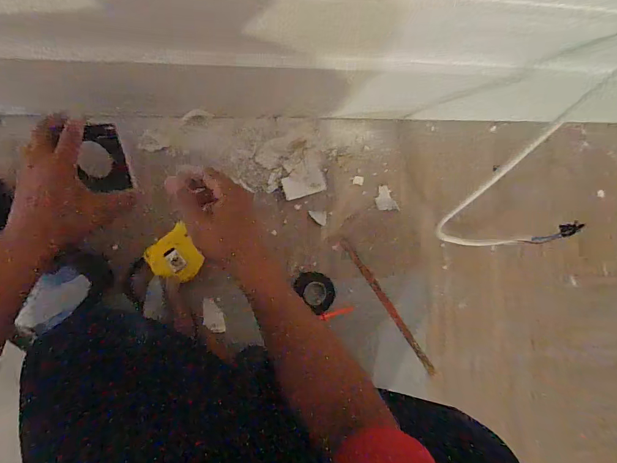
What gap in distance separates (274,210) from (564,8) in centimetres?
43.3

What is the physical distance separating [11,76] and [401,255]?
2.163 ft

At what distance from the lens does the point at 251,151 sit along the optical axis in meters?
0.562

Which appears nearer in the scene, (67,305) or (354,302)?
(67,305)

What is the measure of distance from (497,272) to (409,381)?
293 mm

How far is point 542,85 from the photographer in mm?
470

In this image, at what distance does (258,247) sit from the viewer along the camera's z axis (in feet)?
1.845

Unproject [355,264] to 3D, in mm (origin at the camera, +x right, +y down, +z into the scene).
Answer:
(80, 58, 616)

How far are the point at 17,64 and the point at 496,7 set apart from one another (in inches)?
25.50

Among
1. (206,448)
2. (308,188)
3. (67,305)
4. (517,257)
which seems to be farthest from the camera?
(517,257)

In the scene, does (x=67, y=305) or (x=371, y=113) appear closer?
(x=67, y=305)

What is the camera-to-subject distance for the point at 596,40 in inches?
16.28

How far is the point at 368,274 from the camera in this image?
2.052 feet

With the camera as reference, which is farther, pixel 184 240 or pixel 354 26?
pixel 184 240

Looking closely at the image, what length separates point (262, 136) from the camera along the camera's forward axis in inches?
22.25

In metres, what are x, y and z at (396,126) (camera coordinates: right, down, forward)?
(0.146, -0.177, 0.610)

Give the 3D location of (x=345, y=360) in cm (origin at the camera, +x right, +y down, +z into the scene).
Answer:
(5.8, 20.9, 57.8)

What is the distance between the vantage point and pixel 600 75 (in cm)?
42.0

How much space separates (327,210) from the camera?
596mm

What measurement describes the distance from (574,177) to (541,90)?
0.388m

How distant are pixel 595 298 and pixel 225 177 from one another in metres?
0.848

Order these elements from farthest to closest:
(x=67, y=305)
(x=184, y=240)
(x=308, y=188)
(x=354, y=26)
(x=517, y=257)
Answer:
(x=517, y=257), (x=308, y=188), (x=184, y=240), (x=67, y=305), (x=354, y=26)

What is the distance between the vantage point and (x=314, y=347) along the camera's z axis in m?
0.563
